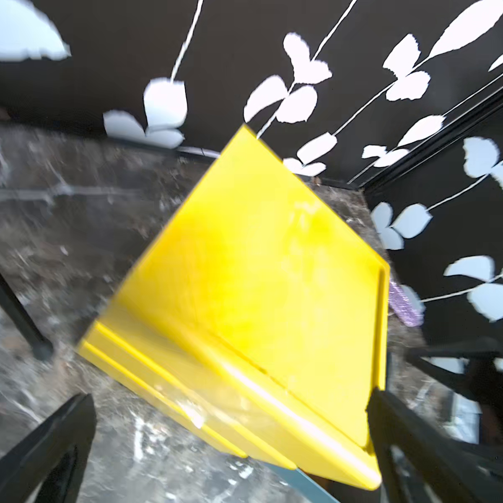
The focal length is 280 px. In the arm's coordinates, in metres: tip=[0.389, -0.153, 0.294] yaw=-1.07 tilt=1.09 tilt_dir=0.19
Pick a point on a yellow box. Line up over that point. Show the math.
Yellow box: at (238, 330)
Where the gripper would land: (96, 418)
Offset right in the picture ~ 0.042 m
Offset up in the picture ~ 0.042 m
Picture right, in the arm's axes = (cos(yaw), sin(yaw)) = (cos(-1.07), sin(-1.07)) = (0.480, -0.877)
Picture up, in the arm's axes = (-sin(yaw), cos(yaw)) = (0.877, 0.480)
Move = offset right * picture right + offset up * picture up = 0.042 * (0.480, -0.877) + 0.042 * (0.877, 0.480) = (0.057, -0.017) m
New position = tip + move = (0.389, -0.153) + (0.057, -0.017) = (0.446, -0.170) m
Length of the move = sqrt(0.057**2 + (-0.017)**2) = 0.059 m
Lined up before the move (within 0.02 m)? 0.059 >= 0.02, so no
